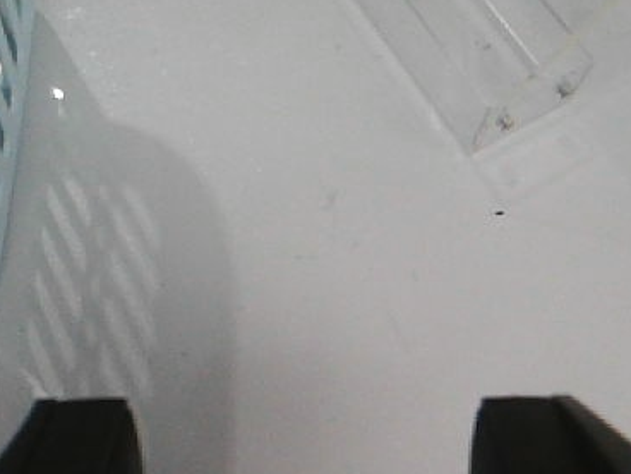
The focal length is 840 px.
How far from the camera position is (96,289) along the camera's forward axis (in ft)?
1.081

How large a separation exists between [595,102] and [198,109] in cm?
17.5

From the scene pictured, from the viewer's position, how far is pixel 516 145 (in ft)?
1.204

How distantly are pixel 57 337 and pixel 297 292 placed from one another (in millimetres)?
94

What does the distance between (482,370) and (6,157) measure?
0.199 meters

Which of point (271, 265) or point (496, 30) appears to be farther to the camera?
point (496, 30)

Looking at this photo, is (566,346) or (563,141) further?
(563,141)

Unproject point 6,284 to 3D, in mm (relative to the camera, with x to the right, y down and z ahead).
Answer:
(-121, 18, 327)

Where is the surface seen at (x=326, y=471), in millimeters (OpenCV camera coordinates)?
(4, 86, 310)

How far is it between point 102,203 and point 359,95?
4.73 inches

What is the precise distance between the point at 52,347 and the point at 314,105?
14.9cm

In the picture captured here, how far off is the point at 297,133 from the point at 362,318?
0.086 meters

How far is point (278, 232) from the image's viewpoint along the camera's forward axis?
0.344m

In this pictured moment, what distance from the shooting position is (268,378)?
321 millimetres

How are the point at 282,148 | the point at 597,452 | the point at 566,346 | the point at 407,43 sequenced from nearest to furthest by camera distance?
the point at 597,452 → the point at 566,346 → the point at 282,148 → the point at 407,43

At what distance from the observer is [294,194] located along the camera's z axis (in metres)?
0.351

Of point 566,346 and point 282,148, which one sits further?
point 282,148

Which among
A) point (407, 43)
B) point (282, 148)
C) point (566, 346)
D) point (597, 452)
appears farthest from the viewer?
point (407, 43)

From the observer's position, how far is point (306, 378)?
0.322m

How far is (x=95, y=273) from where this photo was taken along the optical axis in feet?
1.088

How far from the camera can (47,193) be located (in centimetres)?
34.3

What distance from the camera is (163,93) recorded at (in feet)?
1.194

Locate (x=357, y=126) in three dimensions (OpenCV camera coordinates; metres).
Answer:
(0.018, -0.048, 0.365)
